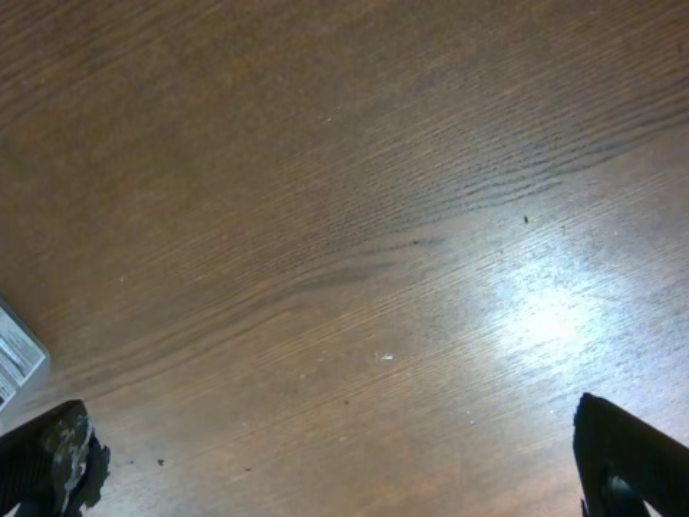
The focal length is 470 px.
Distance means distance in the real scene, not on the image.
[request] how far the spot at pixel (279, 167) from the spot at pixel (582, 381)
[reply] 26.1 centimeters
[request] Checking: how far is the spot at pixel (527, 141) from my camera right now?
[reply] That's 27.4 centimeters.
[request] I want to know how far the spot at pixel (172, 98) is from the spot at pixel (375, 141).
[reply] Looks like 11.2 centimeters.
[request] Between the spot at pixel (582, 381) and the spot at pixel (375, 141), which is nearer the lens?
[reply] It looks like the spot at pixel (375, 141) is nearer.
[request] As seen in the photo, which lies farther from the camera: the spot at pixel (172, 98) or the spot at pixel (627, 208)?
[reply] The spot at pixel (627, 208) is farther.
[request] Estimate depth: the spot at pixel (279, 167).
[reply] Looks like 26.2 centimeters.
